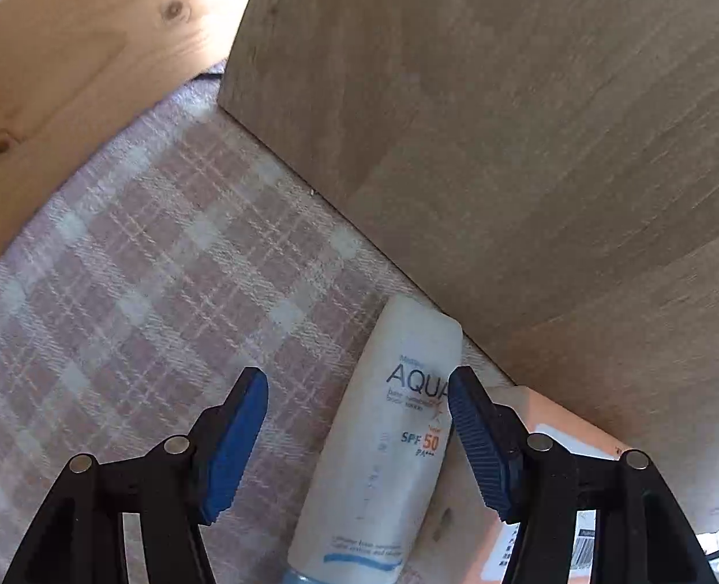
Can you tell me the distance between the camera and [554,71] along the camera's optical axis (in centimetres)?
6.3

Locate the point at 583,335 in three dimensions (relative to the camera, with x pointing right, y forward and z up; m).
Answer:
(0.082, 0.111, -0.017)

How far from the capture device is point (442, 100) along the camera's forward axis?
0.084 m

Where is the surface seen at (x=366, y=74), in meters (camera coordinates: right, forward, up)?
(0.002, 0.089, 0.063)

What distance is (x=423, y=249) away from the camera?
126mm

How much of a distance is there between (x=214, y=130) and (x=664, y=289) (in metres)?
0.176

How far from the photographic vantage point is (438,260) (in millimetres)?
126

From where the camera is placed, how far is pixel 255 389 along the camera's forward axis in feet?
0.321

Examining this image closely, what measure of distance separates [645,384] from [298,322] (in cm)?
14.3

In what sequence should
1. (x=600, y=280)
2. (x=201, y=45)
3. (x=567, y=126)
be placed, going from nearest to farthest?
(x=567, y=126), (x=600, y=280), (x=201, y=45)

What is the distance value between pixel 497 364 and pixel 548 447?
0.084 meters

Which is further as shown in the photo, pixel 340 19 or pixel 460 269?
pixel 460 269

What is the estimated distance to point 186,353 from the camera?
108 mm

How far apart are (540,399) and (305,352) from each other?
8.4 cm

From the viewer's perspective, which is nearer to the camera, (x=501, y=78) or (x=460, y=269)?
(x=501, y=78)

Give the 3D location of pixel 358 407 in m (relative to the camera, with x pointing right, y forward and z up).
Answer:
(0.000, 0.109, -0.037)

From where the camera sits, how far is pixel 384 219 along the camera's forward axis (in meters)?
0.126

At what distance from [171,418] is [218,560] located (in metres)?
0.057

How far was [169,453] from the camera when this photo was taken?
2.71 inches

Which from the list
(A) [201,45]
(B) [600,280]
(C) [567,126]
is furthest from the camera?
(A) [201,45]

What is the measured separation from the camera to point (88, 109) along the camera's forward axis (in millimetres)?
92

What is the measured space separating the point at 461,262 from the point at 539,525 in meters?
0.090

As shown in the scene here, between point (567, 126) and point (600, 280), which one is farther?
point (600, 280)
